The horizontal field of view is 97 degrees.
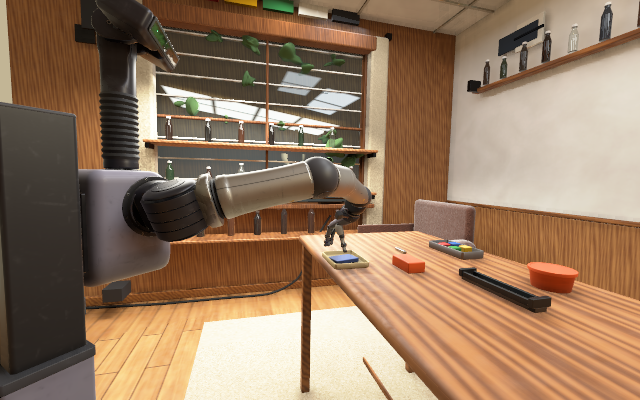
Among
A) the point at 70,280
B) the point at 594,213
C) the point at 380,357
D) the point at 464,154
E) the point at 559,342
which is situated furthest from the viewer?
the point at 464,154

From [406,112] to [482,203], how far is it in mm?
1196

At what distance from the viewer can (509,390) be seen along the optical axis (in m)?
0.394

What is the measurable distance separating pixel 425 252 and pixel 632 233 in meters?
1.547

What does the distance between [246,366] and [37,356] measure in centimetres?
144.0

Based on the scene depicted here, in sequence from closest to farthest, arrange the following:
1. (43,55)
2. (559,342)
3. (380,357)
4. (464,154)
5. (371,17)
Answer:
1. (559,342)
2. (380,357)
3. (43,55)
4. (371,17)
5. (464,154)

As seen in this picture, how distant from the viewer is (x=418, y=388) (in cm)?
149.3

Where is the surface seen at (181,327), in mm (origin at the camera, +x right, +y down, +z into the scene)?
(-1008, 928, 2061)

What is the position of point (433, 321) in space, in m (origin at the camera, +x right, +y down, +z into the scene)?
(0.233, 0.250, 0.582)

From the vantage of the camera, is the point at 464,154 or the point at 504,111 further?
the point at 464,154

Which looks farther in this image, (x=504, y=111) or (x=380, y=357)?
(x=504, y=111)

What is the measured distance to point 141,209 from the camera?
0.535 meters

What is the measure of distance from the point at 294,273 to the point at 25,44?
9.256 ft

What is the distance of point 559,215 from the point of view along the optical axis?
6.779ft

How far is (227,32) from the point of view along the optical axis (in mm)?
2424

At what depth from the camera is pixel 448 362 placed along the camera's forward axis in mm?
452

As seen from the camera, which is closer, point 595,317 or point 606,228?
point 595,317

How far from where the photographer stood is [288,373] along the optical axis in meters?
1.588

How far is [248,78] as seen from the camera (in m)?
2.497

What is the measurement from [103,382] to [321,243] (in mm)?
1414

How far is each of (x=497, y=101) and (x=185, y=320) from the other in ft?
10.639

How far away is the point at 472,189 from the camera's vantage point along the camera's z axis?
2.873 m

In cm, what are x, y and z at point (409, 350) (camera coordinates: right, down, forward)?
(15.4, 25.9, 48.8)
